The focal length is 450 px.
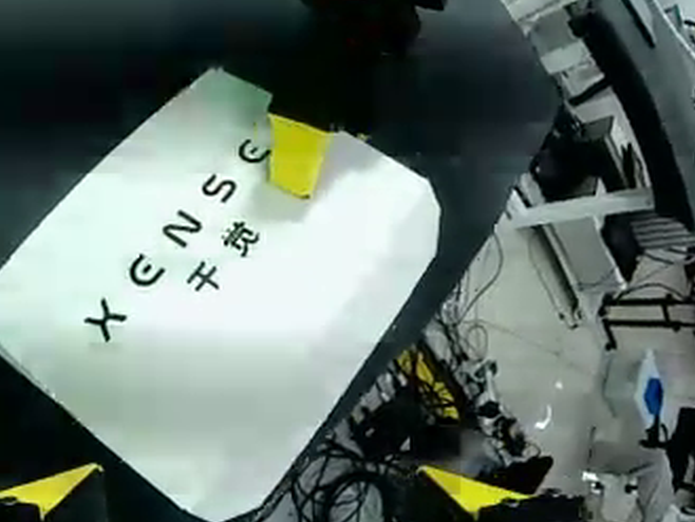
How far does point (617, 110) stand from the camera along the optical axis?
2063mm

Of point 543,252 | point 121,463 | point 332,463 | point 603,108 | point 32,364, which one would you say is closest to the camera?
point 32,364

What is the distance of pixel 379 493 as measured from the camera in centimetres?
105.9

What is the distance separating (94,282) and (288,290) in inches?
3.42

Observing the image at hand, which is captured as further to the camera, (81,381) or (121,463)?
(121,463)

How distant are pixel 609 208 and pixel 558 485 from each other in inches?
52.58

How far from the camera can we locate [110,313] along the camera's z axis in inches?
6.65

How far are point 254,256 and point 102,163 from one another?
9.7 cm

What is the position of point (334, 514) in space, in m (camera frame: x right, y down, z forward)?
(-0.010, 0.621, 0.978)

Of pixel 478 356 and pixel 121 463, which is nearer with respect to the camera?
pixel 121 463

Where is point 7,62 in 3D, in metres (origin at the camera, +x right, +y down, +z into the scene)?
(-0.203, -0.137, 0.202)

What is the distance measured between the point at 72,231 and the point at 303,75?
12.9 cm

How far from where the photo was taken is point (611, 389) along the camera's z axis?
2052 millimetres

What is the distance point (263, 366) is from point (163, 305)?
0.163 ft

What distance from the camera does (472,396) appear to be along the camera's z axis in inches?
55.49

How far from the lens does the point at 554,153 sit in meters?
1.691

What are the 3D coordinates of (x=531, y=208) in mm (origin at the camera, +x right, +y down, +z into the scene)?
(710, -214, 1612)

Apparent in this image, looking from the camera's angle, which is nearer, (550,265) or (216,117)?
(216,117)

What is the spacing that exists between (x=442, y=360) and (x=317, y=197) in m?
1.232

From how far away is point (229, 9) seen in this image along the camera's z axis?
291 millimetres

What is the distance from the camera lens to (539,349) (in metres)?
1.745

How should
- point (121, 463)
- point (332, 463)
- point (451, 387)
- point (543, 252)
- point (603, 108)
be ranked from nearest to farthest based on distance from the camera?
point (121, 463)
point (332, 463)
point (451, 387)
point (543, 252)
point (603, 108)

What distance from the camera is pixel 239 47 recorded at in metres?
0.291
